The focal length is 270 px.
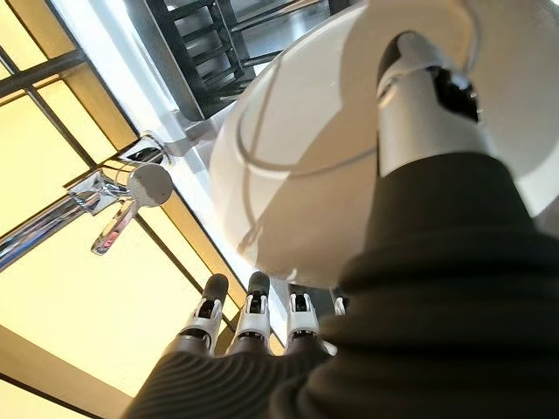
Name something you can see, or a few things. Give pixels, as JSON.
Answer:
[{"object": "plate", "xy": [297, 147]}, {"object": "faucet", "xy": [123, 195]}]

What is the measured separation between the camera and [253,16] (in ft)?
0.817

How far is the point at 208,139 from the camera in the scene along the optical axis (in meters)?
0.298
